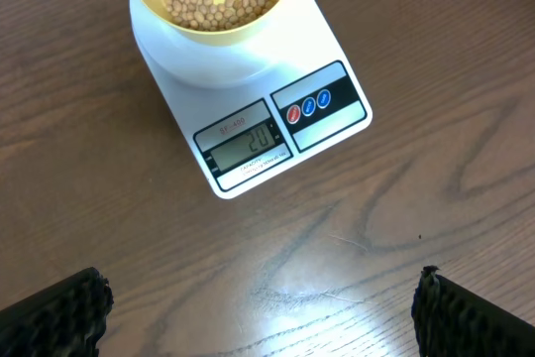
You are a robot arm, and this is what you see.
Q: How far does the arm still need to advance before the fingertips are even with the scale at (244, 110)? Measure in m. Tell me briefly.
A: Roughly 0.194 meters ahead of the tips.
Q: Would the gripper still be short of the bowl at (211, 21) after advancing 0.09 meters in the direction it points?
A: yes
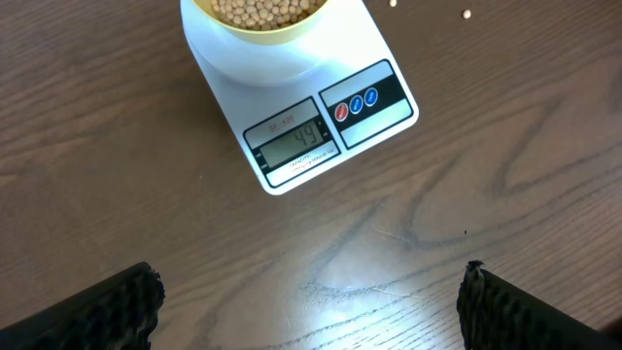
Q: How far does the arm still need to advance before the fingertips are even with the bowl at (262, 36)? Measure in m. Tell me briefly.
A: Roughly 0.168 meters ahead of the tips.
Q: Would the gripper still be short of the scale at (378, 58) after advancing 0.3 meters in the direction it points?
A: no
